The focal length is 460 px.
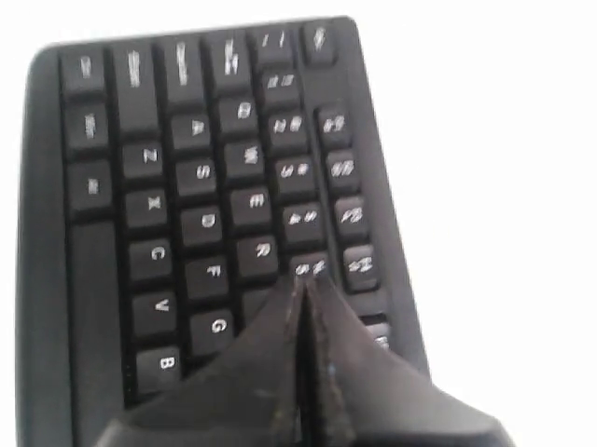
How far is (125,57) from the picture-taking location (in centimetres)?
18.6

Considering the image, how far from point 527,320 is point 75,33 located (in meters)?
0.231

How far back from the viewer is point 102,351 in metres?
0.161

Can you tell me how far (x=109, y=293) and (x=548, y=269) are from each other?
6.99 inches

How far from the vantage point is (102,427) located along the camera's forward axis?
0.156 m

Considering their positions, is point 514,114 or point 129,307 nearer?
point 129,307

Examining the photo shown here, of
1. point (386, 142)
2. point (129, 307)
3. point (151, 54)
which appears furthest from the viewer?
point (386, 142)

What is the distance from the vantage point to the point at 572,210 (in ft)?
0.673

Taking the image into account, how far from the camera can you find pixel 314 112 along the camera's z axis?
0.621ft

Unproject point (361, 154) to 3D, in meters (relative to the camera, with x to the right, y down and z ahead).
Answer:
(0.026, -0.021, 0.187)

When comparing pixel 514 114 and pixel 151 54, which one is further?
pixel 514 114

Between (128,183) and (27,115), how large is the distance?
5.2 centimetres

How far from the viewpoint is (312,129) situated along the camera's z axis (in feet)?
0.616

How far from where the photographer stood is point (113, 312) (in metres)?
0.164

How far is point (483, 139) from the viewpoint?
0.693 ft

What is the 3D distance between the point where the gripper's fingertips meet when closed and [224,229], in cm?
6.8

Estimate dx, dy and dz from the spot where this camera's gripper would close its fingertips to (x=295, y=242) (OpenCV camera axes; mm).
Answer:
(-3, -20, 54)

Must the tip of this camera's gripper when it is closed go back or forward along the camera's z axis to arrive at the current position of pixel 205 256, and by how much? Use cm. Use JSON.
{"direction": "forward", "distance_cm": 5.2}

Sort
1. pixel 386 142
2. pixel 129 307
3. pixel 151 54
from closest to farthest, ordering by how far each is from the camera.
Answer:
pixel 129 307 → pixel 151 54 → pixel 386 142

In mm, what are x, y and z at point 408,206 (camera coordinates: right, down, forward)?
(48, 0, 202)

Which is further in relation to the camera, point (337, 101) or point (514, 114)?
point (514, 114)

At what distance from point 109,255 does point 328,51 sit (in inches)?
4.70

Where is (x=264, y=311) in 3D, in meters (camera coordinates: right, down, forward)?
(-0.007, 0.022, 0.096)

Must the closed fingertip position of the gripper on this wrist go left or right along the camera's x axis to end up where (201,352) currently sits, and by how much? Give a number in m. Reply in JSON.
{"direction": "left", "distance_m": 0.036}

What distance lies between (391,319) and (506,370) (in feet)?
0.182

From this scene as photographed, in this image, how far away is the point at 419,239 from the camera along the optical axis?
199mm

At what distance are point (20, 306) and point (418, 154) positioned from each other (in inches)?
6.75
